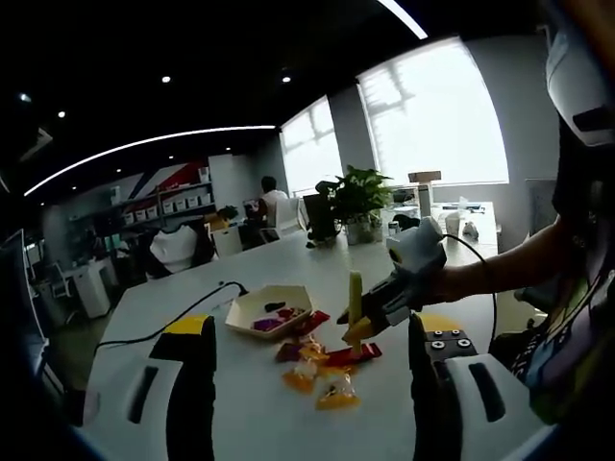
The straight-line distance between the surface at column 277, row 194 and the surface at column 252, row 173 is 3.00 m.
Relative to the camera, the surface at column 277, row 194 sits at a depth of 2.58 m.
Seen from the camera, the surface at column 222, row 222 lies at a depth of 2.78 m.
